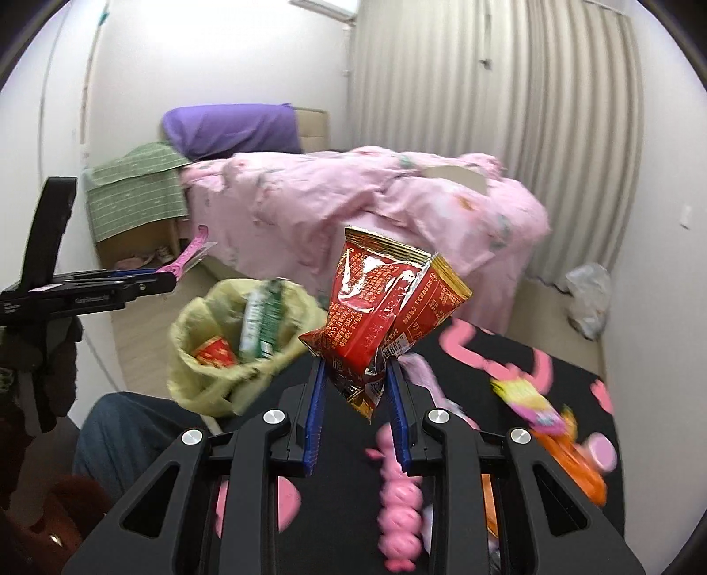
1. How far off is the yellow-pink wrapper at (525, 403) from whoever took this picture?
Roughly 264 millimeters
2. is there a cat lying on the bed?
no, there's no cat there
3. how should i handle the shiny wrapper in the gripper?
hold it with a light but steady grip so the thin wrapper doesn't slip or tear.
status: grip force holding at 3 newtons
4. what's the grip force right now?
3 newtons
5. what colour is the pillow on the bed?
the pillow is purple.
